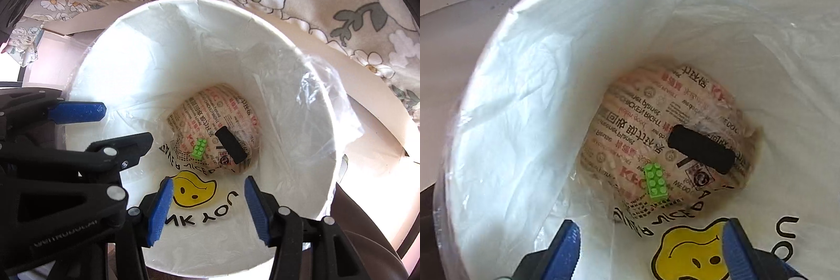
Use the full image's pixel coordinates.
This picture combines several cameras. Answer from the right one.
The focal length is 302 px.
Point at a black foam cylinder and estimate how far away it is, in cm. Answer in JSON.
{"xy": [702, 153], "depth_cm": 37.5}
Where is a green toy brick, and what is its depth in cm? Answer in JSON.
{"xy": [655, 183], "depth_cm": 38.0}
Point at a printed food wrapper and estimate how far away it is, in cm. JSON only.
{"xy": [645, 115], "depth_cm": 36.8}
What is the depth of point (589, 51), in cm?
17.2
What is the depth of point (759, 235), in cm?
25.6
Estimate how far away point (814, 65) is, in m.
0.14
